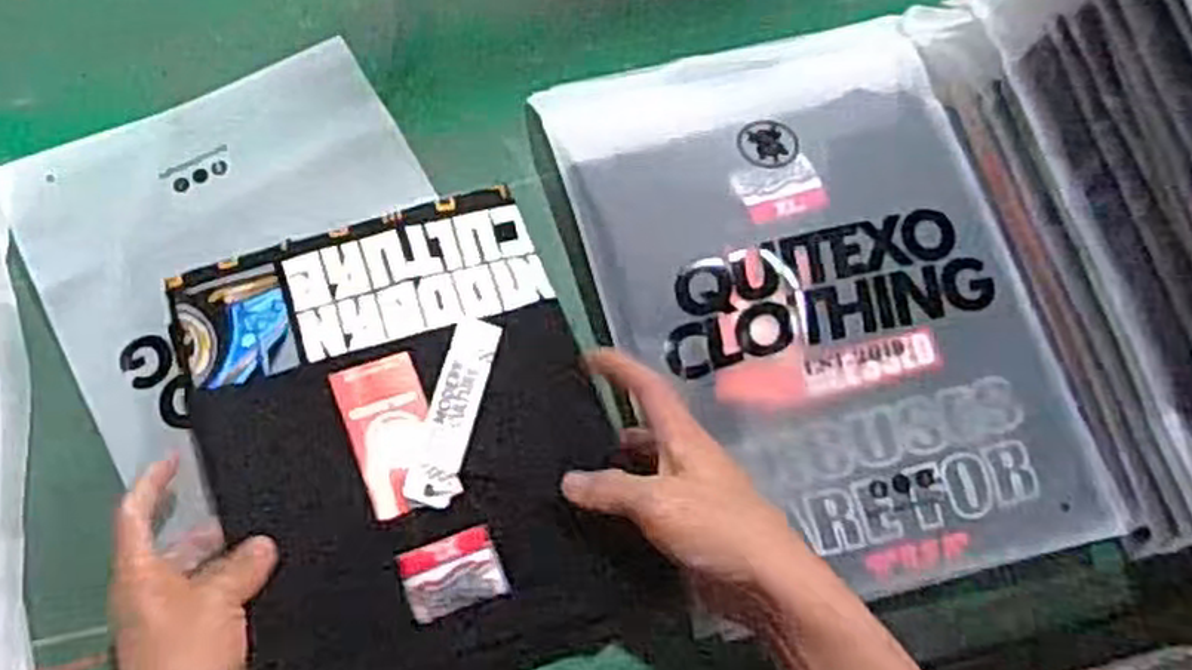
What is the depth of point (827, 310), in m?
0.588
